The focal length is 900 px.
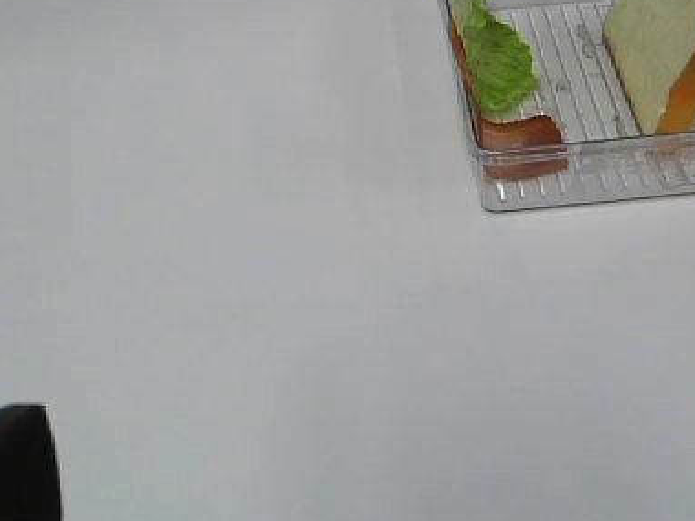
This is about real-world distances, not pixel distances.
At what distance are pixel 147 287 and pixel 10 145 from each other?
143 mm

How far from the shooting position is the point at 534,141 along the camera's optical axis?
494 millimetres

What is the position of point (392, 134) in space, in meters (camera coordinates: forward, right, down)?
(0.512, 0.026, -0.072)

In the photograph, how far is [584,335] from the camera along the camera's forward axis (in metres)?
0.420

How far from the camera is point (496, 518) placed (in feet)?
1.208

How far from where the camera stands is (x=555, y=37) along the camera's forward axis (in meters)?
0.556

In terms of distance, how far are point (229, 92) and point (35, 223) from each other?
0.137 metres

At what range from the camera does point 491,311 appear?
432 millimetres

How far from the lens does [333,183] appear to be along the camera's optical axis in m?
0.492

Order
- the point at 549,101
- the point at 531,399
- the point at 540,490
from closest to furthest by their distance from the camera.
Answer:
the point at 540,490 → the point at 531,399 → the point at 549,101

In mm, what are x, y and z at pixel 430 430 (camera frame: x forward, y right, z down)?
(395, 36, 74)

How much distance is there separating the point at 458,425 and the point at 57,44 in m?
0.367

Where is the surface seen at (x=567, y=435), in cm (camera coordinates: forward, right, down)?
(38.8, 9.5, 7.5)

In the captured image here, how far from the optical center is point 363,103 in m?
0.530

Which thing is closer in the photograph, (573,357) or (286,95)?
(573,357)

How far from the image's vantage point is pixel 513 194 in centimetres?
46.1

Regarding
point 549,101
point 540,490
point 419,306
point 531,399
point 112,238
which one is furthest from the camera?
point 549,101

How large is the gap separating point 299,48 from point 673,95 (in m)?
0.232

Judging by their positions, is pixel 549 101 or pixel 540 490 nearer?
pixel 540 490

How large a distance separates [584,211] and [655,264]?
0.047 meters

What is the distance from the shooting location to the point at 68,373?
42.7 cm

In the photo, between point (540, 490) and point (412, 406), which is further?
point (412, 406)
